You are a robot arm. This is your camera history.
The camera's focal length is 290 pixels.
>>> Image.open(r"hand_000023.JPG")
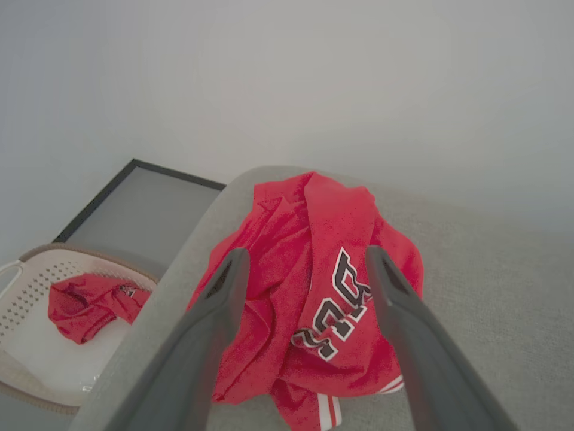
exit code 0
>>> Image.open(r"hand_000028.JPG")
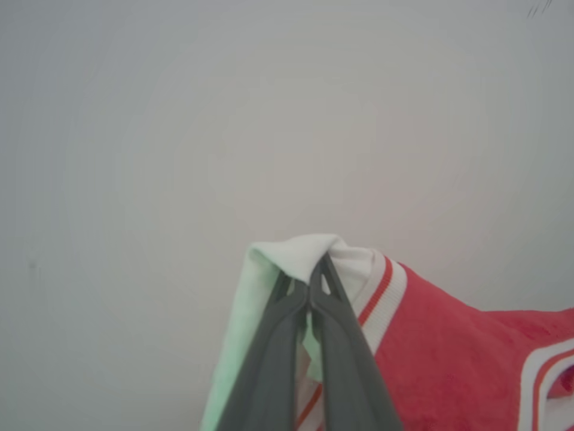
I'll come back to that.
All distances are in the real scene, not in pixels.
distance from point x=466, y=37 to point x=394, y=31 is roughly 3.0 in
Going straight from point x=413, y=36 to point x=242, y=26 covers 6.4 in.
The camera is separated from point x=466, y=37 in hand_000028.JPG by 10.4 in.
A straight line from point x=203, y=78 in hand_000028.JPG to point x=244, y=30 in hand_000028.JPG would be 2.2 in long.
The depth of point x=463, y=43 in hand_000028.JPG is 10.4 in.
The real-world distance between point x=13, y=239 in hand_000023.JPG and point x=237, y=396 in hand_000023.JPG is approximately 26.4 in.
